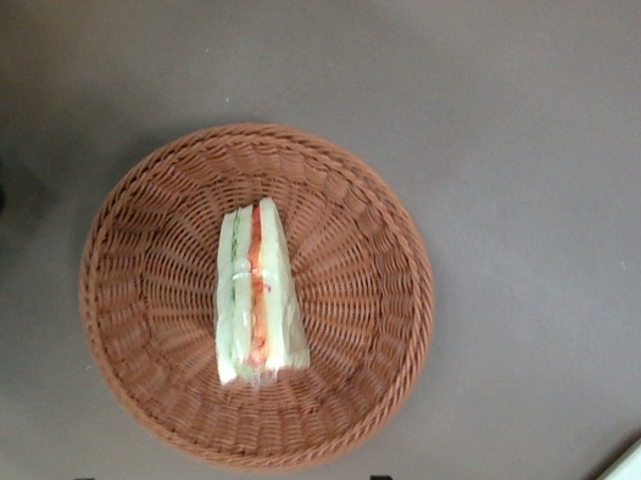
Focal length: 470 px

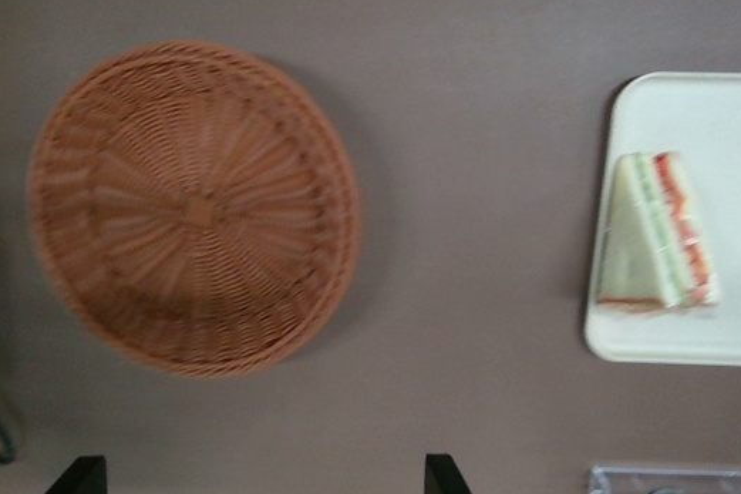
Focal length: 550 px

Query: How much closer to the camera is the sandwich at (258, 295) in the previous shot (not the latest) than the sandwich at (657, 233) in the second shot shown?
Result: 9.9cm.
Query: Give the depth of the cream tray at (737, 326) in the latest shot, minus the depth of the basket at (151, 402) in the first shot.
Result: 9.9cm.
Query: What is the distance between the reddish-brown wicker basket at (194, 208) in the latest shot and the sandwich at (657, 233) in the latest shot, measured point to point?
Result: 40.6cm.
